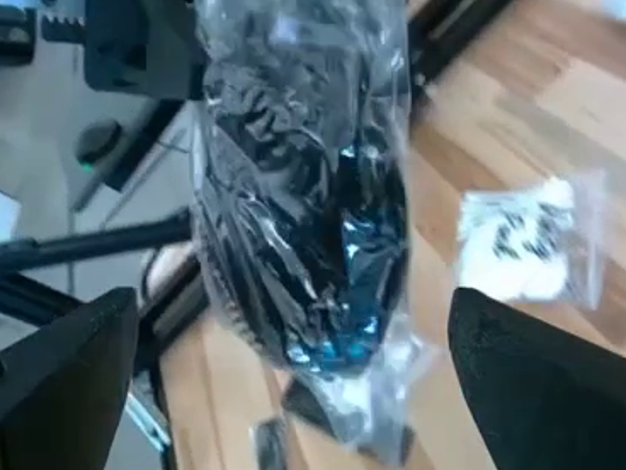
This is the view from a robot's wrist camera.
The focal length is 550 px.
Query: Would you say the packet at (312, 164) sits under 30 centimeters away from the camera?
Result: yes
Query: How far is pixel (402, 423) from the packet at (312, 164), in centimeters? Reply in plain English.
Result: The distance from pixel (402, 423) to the packet at (312, 164) is 30.7 centimeters.
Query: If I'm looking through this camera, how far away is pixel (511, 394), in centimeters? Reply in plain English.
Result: Measured from the camera, pixel (511, 394) is 9.1 centimeters away.
